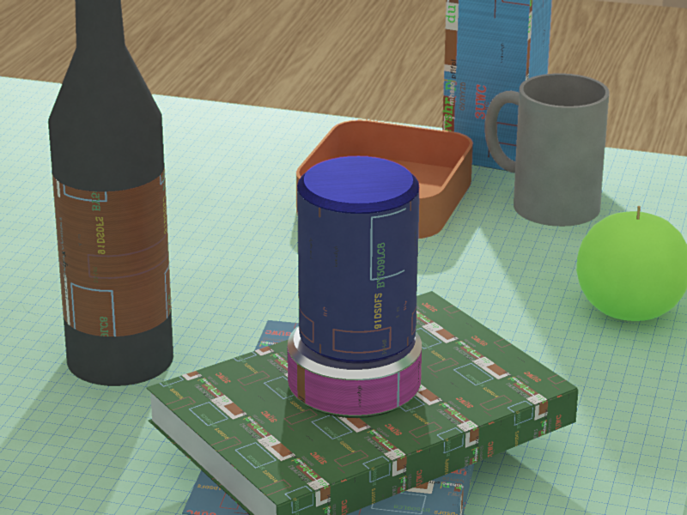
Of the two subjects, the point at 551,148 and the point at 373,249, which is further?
the point at 551,148

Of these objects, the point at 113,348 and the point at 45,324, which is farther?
the point at 45,324

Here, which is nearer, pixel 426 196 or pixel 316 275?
pixel 316 275

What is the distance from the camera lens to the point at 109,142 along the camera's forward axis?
1.186 metres

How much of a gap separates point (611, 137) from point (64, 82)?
2067 mm

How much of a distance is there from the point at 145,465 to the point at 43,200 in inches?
16.14

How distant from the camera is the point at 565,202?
1.482m

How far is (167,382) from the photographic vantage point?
1.174 m

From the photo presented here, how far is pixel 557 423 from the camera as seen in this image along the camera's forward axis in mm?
1171

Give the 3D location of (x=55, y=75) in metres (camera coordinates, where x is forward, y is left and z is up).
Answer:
(3.404, 0.536, 0.339)

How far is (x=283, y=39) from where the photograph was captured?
3.572 meters

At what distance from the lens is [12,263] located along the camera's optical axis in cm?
143.3

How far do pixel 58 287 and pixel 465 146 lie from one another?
1.248ft

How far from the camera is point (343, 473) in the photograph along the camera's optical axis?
3.556 feet

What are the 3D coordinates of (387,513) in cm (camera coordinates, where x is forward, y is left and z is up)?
(109.2, -2.6, -15.3)

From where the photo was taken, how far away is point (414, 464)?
43.63 inches

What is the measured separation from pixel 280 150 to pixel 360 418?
0.527 meters

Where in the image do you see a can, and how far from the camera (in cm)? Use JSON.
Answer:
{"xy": [357, 258], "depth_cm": 108.9}
